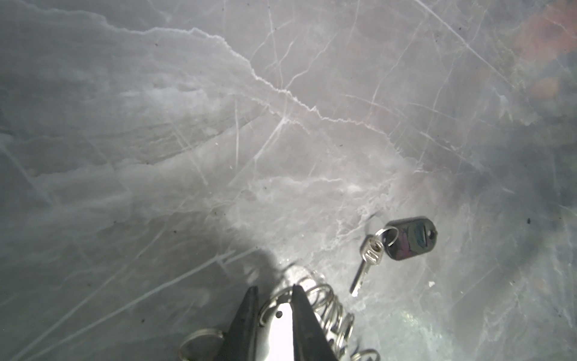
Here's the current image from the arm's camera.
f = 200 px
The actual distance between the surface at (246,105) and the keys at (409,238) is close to 5.2 in.
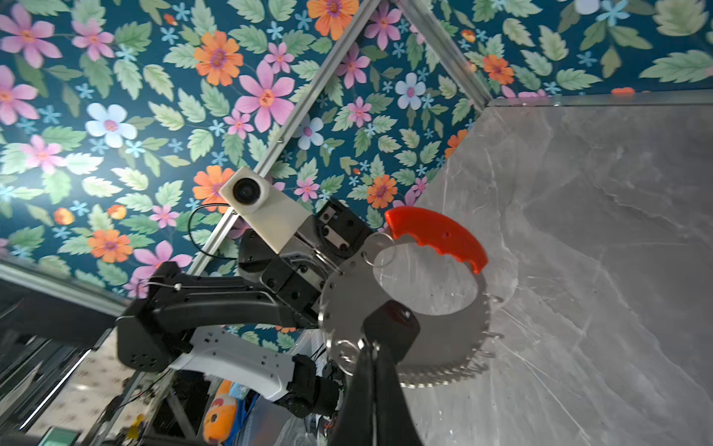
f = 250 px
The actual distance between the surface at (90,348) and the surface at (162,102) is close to 27.0 in.
